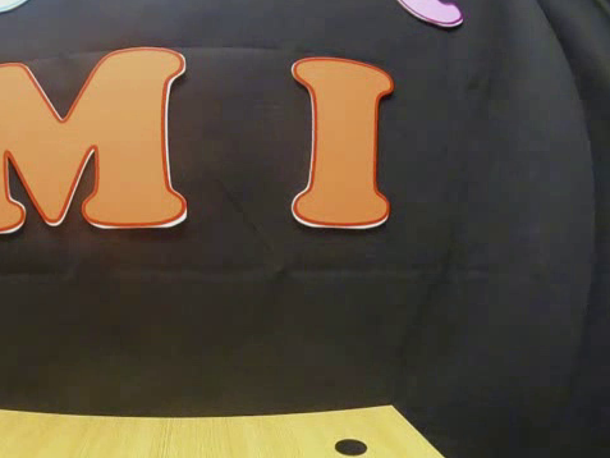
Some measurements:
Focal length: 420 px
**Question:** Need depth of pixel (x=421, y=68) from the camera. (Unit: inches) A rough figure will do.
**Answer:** about 26 in

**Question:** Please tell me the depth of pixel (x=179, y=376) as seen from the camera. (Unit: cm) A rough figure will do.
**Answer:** about 61 cm

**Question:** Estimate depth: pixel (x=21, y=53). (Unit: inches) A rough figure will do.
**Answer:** about 19 in

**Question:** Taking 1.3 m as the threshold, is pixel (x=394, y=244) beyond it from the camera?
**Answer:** no

